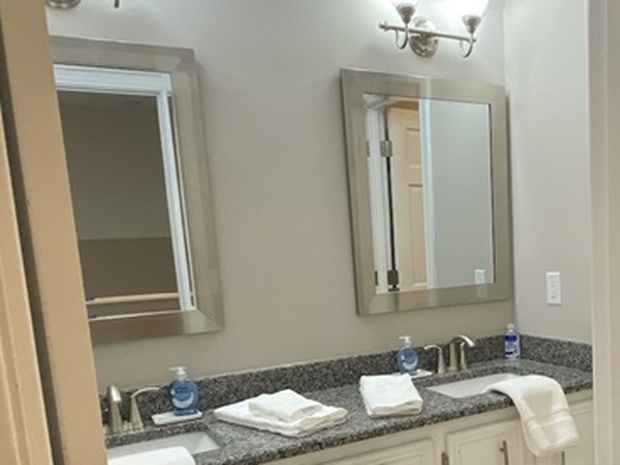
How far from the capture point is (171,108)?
169cm

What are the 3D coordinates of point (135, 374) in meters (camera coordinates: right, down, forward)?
(-0.55, 0.45, 1.69)

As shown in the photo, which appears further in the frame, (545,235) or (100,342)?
(545,235)

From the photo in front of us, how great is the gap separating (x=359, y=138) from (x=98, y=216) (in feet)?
3.10

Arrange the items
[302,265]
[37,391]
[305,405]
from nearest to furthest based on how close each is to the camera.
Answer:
[37,391] → [305,405] → [302,265]

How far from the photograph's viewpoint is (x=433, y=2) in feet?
6.62

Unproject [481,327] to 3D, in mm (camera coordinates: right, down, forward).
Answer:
(740, 407, 2185)

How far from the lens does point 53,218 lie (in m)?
0.41

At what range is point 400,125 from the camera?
2026 millimetres

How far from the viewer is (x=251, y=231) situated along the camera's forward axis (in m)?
1.81

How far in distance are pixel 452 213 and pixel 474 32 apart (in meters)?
0.76

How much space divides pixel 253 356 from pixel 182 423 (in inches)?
12.4

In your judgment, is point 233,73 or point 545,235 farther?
point 545,235

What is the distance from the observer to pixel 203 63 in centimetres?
172

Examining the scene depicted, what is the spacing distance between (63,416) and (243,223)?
1.38 metres

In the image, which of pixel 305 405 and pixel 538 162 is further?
pixel 538 162

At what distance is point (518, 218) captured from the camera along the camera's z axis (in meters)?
2.19

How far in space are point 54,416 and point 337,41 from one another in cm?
173

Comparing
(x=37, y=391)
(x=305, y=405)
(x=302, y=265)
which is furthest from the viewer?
(x=302, y=265)

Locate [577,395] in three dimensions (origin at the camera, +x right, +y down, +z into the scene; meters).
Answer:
(0.95, 0.58, 1.79)

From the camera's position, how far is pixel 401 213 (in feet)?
6.73

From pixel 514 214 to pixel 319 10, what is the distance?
1195 millimetres

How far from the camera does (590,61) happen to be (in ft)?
2.18
